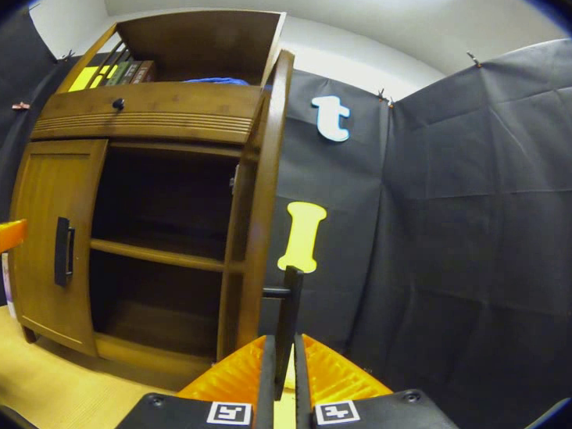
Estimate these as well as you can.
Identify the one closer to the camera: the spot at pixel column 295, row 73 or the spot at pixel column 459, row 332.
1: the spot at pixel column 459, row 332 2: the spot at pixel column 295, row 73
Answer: 1
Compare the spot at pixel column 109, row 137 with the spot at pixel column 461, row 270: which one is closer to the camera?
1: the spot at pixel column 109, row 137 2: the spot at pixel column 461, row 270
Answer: 1
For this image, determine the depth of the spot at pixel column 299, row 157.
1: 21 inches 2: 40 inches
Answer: 2
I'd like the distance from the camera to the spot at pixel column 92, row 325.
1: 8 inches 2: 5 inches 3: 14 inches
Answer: 3
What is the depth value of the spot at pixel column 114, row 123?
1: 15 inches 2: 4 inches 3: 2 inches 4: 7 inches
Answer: 1
